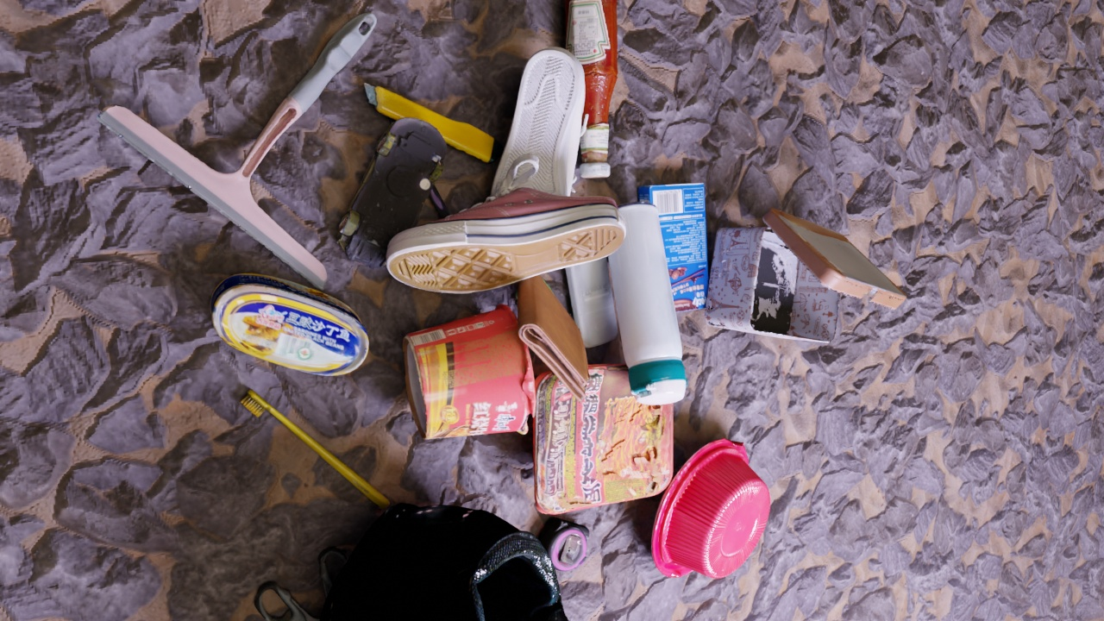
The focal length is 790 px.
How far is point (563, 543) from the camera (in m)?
0.914
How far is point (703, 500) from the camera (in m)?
0.956
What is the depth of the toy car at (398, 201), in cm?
79.8
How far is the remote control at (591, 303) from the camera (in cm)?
92.6
